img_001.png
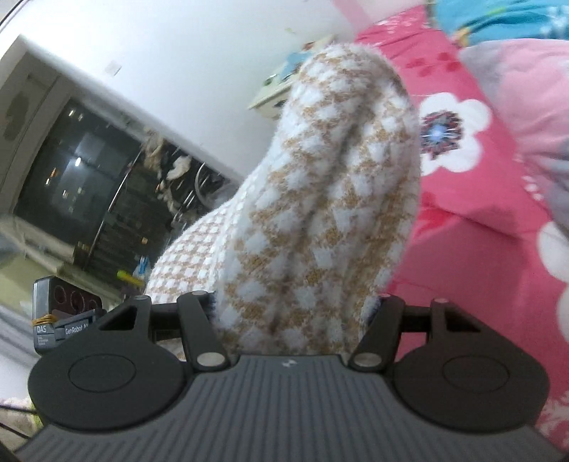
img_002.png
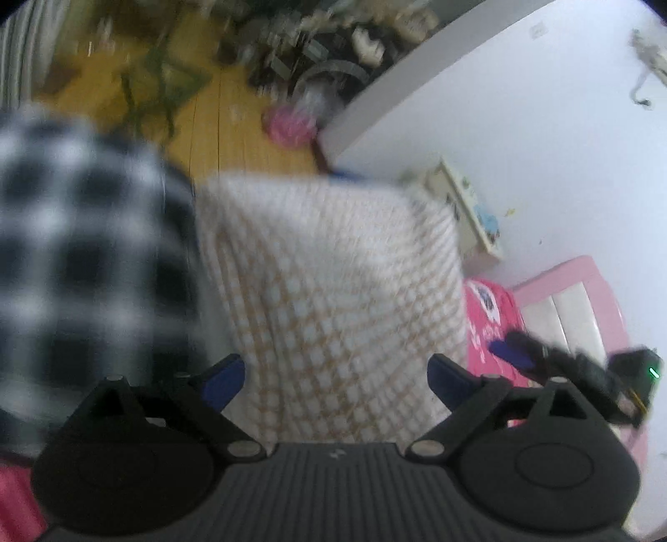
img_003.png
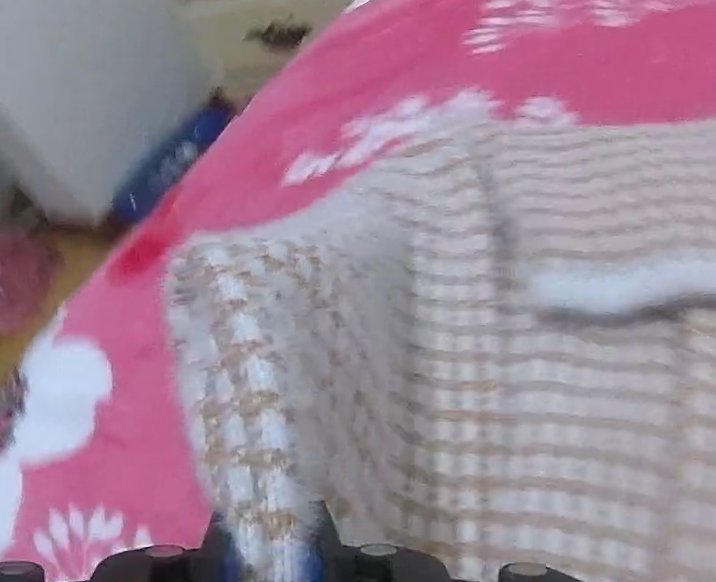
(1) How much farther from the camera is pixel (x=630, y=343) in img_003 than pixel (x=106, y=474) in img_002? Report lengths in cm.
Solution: 23.5 centimetres
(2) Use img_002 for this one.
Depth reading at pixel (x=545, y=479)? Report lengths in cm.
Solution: 4.3 centimetres
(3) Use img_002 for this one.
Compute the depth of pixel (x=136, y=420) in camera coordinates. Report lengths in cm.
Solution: 6.1 centimetres
